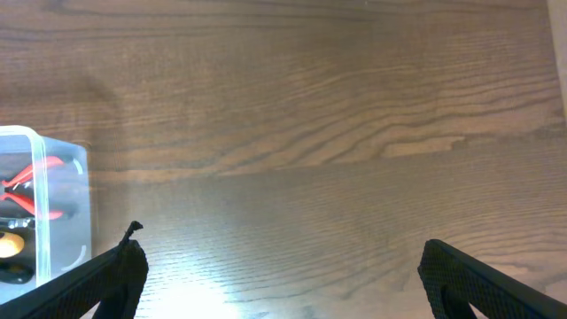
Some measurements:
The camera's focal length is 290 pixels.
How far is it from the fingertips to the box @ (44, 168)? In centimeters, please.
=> 29.3 centimeters, roughly.
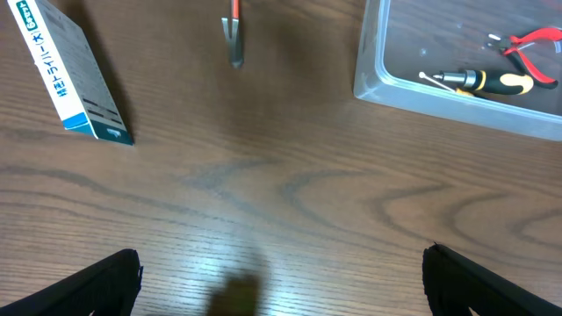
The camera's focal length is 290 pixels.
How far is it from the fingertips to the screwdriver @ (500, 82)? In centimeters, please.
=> 39.2 centimeters, roughly.
